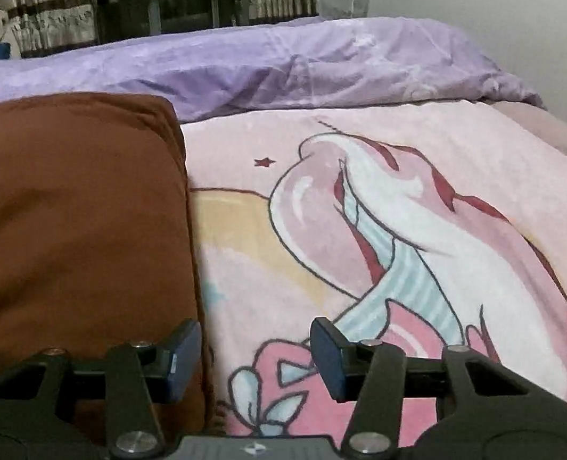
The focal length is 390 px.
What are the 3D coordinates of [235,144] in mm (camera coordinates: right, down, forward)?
(-63, -115, 521)

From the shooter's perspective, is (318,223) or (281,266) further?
(318,223)

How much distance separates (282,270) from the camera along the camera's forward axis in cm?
30.9

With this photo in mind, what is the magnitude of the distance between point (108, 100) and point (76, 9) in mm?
2376

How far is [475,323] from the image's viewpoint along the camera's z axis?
0.814 ft

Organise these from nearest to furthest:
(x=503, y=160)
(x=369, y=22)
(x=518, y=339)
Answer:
1. (x=518, y=339)
2. (x=503, y=160)
3. (x=369, y=22)

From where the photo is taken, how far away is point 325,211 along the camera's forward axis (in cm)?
38.0

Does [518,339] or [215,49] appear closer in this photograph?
[518,339]

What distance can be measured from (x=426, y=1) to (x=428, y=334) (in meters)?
1.94

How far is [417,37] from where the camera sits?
2.823ft

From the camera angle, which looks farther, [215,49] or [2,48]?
[2,48]

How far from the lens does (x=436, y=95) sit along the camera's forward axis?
2.159ft

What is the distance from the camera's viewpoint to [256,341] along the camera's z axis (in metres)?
0.24

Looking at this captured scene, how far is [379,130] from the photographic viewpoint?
1.816 feet

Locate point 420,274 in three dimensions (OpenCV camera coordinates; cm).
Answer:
(10.8, 3.5, 29.7)

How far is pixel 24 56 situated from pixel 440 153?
7.920 feet

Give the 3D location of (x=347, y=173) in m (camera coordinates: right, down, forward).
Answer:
(0.073, -0.065, 0.447)

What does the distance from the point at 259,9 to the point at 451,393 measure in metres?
2.67

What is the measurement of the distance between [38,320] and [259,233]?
239 mm

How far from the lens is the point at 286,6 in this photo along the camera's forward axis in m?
2.32

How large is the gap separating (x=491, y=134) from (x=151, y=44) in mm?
759

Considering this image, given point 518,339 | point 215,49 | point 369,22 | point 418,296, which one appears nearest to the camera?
point 518,339

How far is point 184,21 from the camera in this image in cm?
311.5
